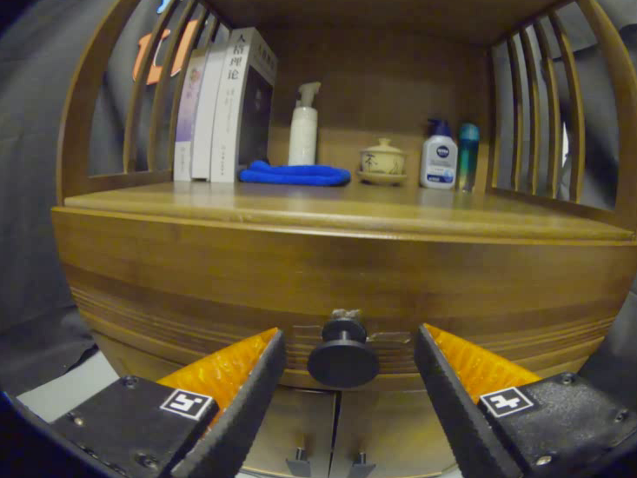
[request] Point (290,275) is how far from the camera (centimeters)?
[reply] approx. 14.7 centimeters
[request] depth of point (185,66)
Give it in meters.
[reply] approx. 0.322 meters
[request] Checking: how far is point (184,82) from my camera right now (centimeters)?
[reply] approx. 33.1 centimeters
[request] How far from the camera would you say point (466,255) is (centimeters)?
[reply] approx. 13.3 centimeters
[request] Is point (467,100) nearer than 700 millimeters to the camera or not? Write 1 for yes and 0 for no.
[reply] 1
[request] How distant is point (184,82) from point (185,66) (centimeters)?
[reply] approx. 3.7 centimeters
